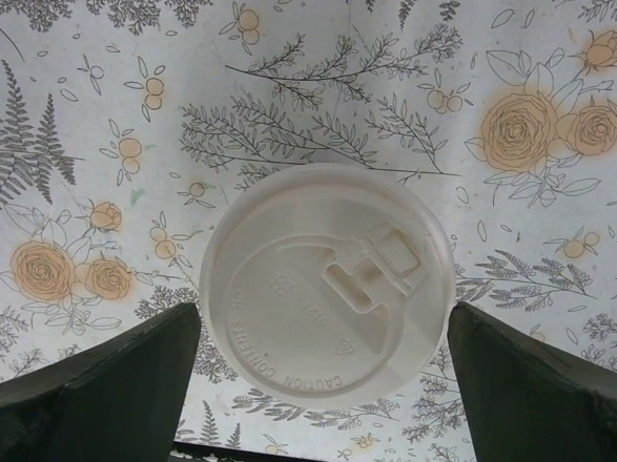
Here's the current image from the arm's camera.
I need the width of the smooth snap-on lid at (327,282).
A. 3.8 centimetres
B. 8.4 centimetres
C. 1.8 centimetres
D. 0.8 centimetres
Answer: B
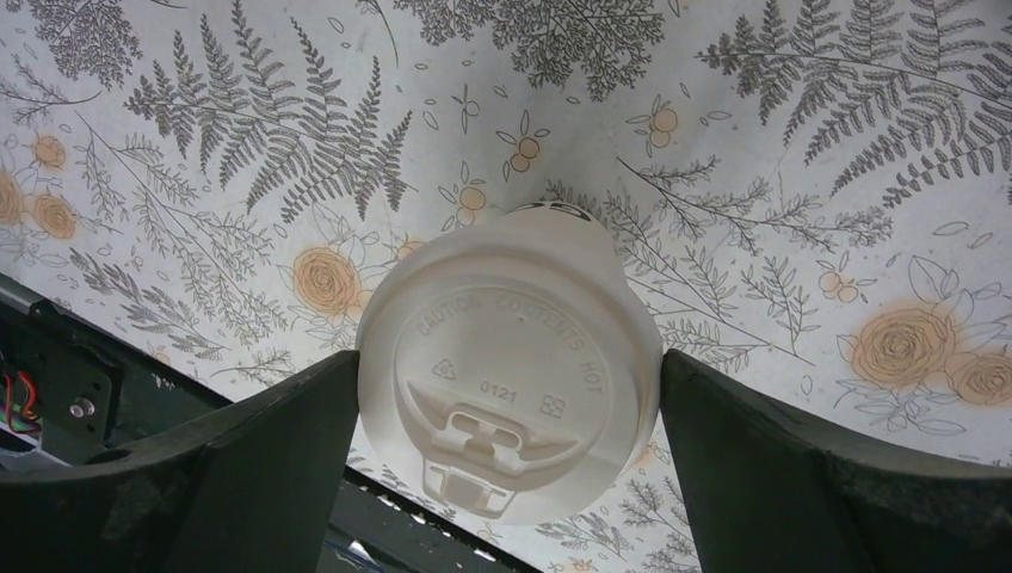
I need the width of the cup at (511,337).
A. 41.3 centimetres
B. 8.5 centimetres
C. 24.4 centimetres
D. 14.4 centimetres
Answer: B
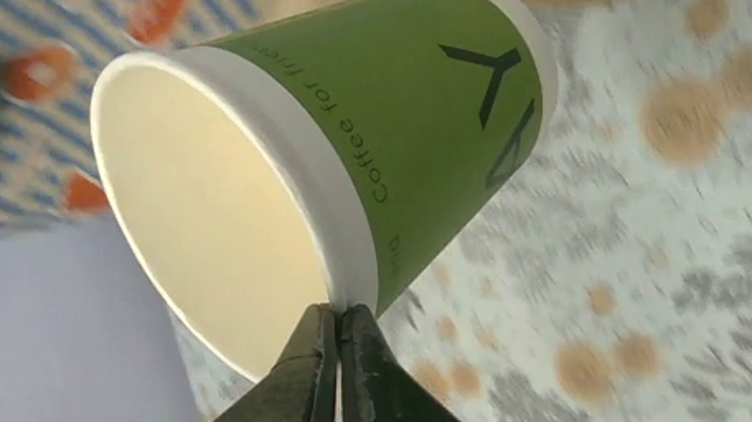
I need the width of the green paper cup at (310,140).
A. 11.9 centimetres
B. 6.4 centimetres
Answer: B
